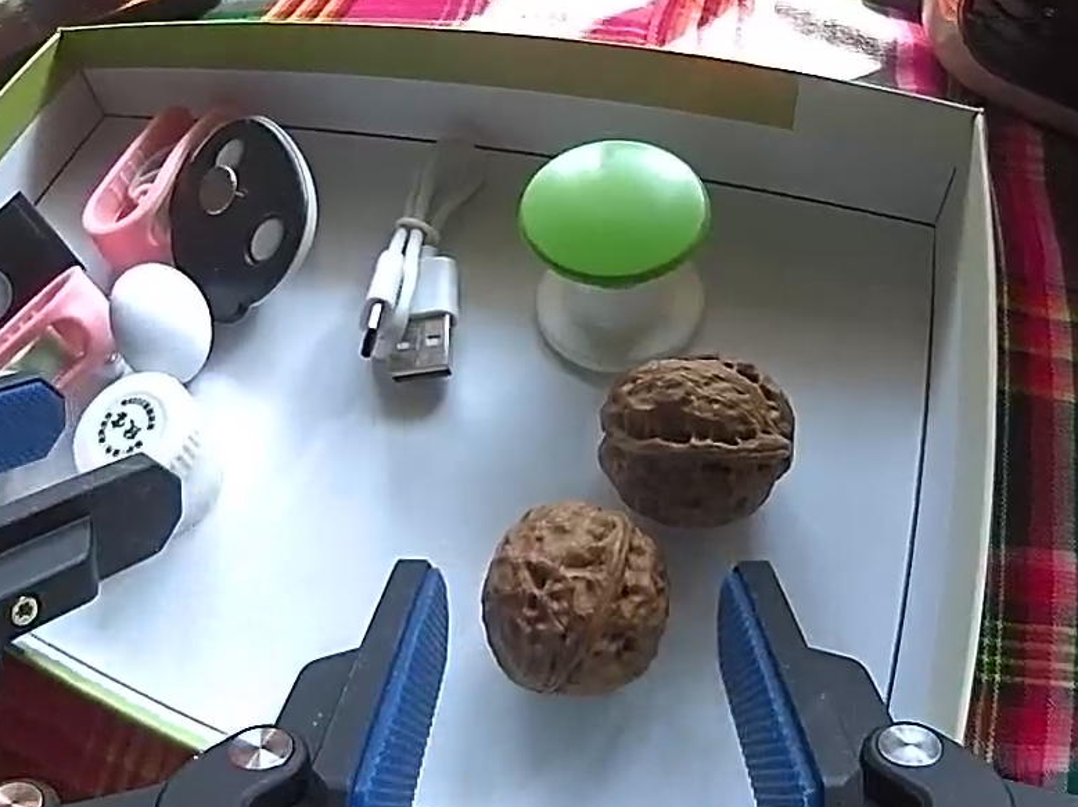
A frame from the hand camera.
What distance separates the green knob at pixel (607, 213) from the white cap at pixel (146, 413)? Report lengths in inches. -> 3.6
How wide does the green knob at pixel (607, 213) measure? Report lengths in inches. -> 1.3
How far does the white cap at pixel (146, 413) lie from the point of view of this shot? Report lengths in inches. -> 5.7
what is distance of the green knob at pixel (607, 213) to the camera
Report lengths in inches. -> 5.7
